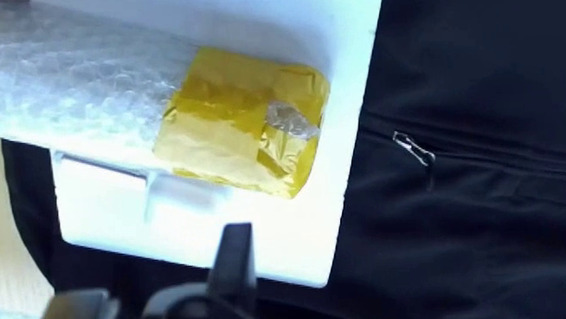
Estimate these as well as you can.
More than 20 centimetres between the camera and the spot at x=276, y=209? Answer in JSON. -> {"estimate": true}
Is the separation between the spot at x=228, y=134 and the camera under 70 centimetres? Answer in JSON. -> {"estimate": true}
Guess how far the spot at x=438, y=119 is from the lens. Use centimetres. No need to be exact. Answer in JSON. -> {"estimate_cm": 37}
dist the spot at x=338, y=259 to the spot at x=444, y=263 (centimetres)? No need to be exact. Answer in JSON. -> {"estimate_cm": 7}
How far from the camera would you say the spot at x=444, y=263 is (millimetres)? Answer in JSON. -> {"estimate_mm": 428}
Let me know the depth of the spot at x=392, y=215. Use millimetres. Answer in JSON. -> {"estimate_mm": 416}
